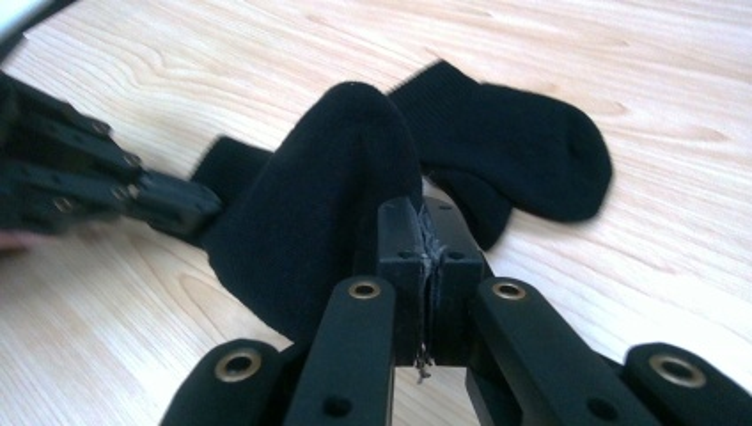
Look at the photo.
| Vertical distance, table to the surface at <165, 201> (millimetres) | 32 |
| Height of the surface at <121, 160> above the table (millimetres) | 48 |
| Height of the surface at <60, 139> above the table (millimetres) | 70 |
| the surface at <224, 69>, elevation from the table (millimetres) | 0 |
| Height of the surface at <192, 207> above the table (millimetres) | 22 |
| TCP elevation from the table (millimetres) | 80 |
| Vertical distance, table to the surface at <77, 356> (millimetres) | 0 |
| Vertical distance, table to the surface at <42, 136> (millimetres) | 74 |
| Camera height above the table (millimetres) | 178 |
